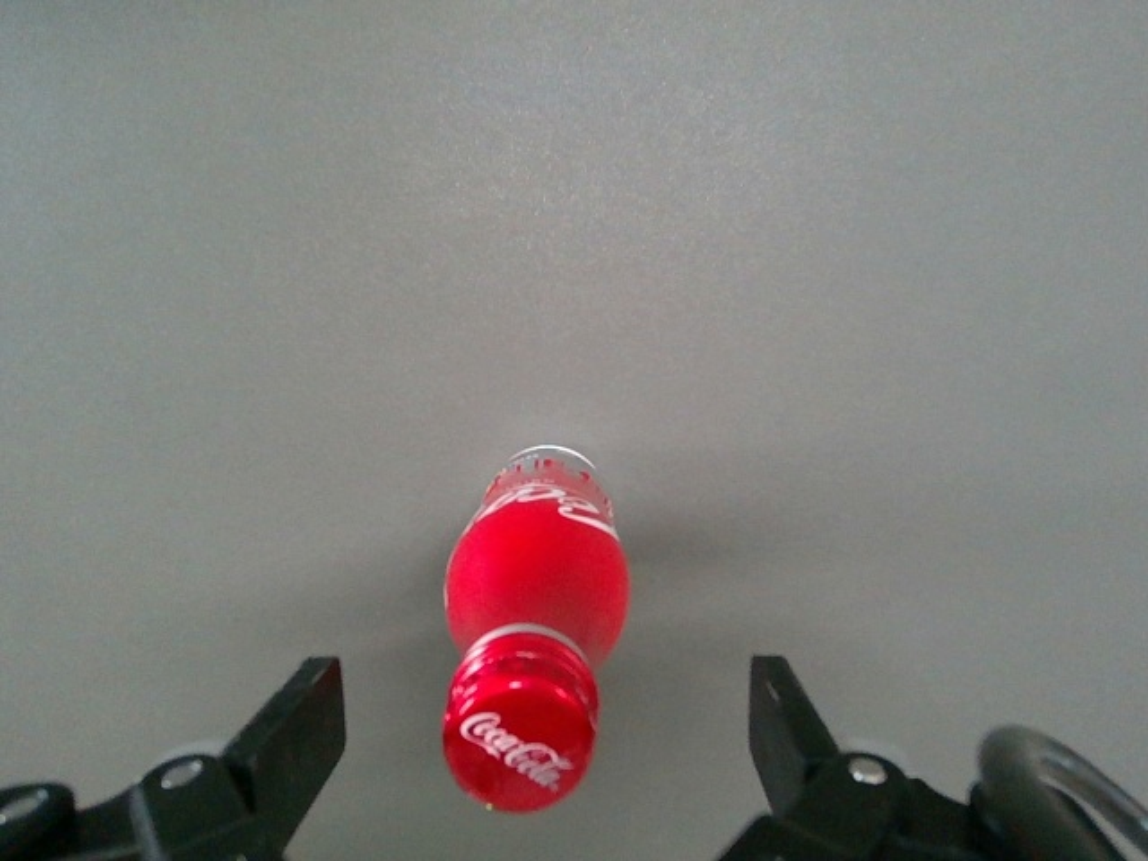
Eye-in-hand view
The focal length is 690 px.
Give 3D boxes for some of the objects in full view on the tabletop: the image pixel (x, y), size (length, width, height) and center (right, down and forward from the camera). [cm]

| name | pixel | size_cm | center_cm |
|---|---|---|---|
| red coca-cola bottle | [537, 587] | [4.3, 3.8, 18.6] | [-0.9, 3.3, 20.3] |

